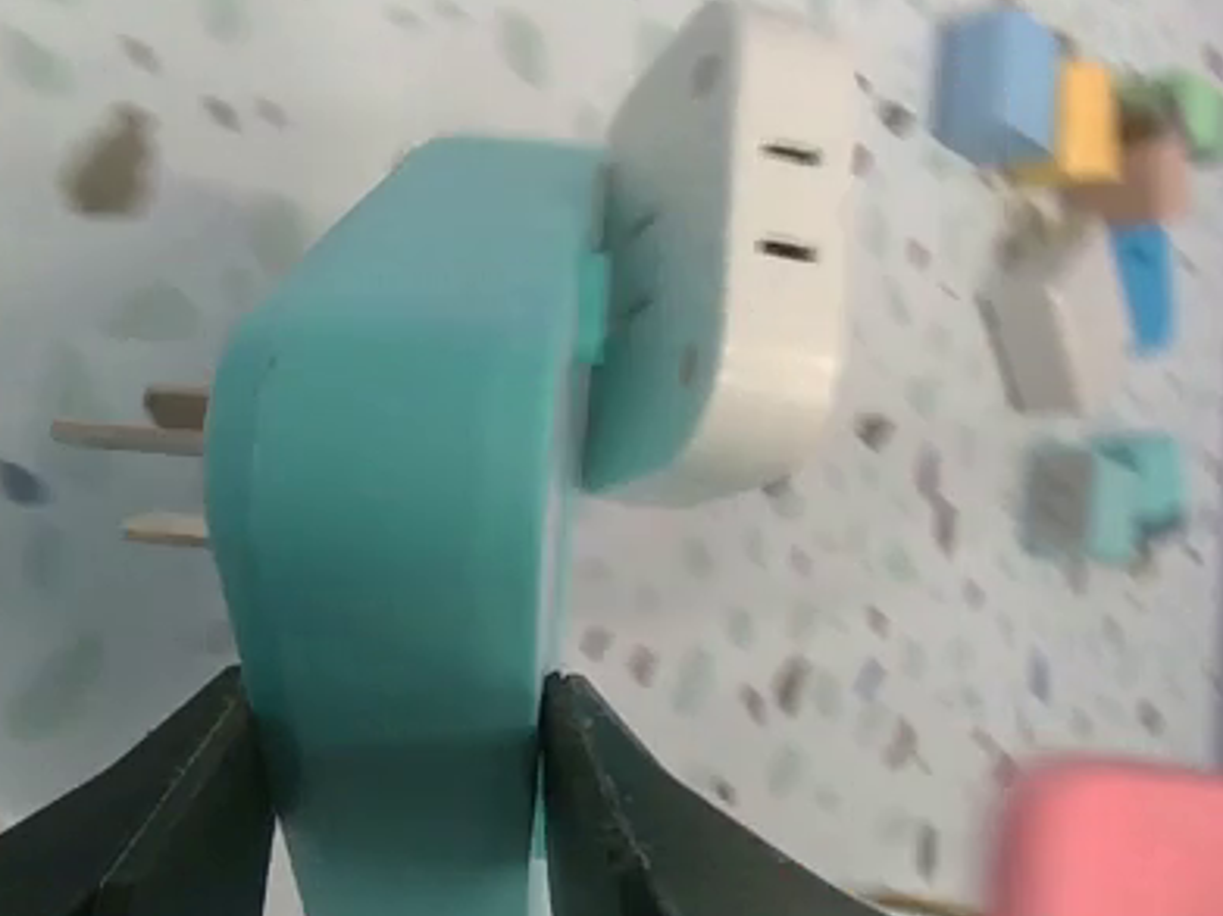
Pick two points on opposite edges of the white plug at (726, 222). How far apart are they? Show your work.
Physical span ≈ 6.1 cm
Endpoints: (705, 497), (744, 8)
Span in the image = √((744 - 705)² + (497 - 8)²) = 491 px
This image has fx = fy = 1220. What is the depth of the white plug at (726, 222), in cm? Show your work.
Distance = focal length · physical span / span in the image = 1220 · 6.1 / 491 = 15.2 cm
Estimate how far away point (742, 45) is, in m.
0.150
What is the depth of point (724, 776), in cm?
36.4
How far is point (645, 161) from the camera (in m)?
0.168
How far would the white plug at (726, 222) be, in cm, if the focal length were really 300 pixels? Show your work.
Distance = focal length · physical span / span in the image = 300 · 6.1 / 491 = 3.7 cm
